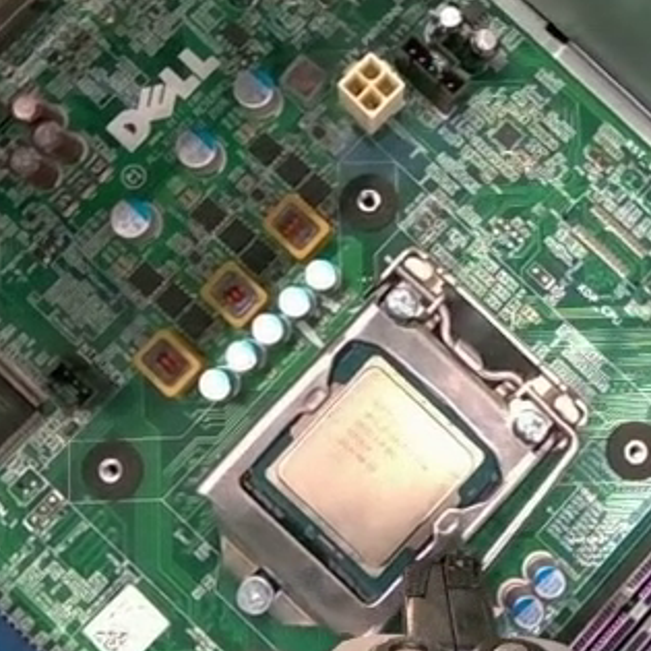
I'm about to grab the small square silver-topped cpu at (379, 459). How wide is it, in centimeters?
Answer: Around 3.0 centimeters across.
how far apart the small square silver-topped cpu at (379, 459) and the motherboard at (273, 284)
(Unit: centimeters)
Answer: My estimate is 4.1 centimeters.
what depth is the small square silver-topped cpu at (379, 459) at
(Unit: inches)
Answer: Depth: 6.3 inches.
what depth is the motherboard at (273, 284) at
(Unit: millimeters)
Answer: Depth: 166 millimeters.
